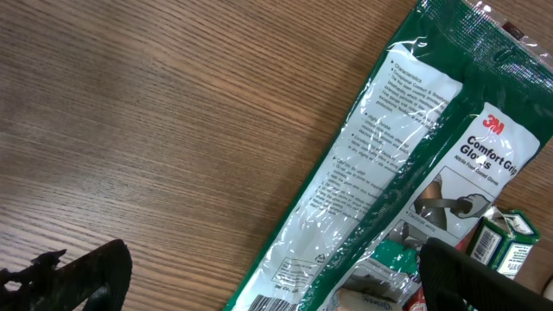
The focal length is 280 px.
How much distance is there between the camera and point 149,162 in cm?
18.5

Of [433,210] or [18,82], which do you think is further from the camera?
[433,210]

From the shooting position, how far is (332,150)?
0.180m

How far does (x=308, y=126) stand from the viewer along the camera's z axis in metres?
0.188

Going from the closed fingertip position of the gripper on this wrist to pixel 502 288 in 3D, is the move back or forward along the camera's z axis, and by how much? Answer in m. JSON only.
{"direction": "back", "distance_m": 0.030}

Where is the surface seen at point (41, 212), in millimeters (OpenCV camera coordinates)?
(-159, 38, 187)

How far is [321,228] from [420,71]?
0.121 meters

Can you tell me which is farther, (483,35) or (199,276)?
(199,276)

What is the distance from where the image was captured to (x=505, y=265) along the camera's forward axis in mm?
205

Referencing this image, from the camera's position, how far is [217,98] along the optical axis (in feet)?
0.579

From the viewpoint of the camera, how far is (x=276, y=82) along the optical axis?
0.177 metres

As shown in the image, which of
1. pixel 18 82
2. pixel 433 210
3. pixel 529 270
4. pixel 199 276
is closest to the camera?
pixel 18 82

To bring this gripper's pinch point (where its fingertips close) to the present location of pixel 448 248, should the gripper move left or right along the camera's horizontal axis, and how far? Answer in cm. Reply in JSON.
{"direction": "right", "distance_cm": 5.4}

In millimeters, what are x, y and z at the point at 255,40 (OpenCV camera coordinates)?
(-13, -70, 168)

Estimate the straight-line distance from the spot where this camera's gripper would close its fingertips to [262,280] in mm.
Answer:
122

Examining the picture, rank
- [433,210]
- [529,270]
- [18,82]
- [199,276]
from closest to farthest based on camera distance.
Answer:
[18,82] → [433,210] → [199,276] → [529,270]

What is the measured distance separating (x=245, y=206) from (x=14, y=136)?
0.492 ft

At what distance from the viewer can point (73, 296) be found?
6.8 centimetres

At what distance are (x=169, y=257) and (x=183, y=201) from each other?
0.048 meters

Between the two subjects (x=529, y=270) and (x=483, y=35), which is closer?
(x=483, y=35)

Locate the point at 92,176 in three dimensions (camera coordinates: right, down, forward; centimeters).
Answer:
(-12.2, 1.3, 18.3)

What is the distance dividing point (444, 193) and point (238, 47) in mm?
167

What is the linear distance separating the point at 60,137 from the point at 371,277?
0.783ft

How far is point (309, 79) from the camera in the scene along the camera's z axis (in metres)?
0.179

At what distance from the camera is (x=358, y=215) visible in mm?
199

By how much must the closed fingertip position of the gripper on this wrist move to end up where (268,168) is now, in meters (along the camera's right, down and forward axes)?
(-0.005, -0.025, 0.099)

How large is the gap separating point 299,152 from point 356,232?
0.239 feet
